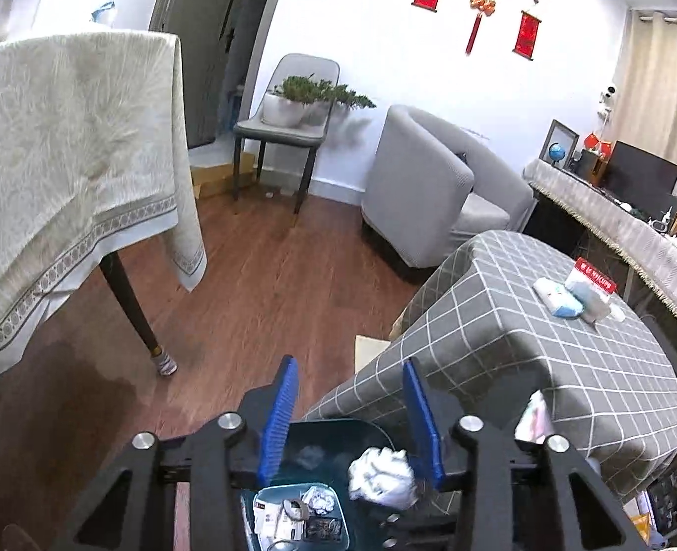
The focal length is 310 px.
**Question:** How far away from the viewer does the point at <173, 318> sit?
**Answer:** roughly 0.814 meters

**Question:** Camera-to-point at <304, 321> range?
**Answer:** roughly 0.946 meters

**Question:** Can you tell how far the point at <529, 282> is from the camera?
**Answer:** roughly 0.354 meters

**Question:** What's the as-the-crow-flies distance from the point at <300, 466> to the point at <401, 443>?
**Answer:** roughly 0.211 meters

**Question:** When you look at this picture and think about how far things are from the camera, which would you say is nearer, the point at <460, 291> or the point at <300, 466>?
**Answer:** the point at <460, 291>

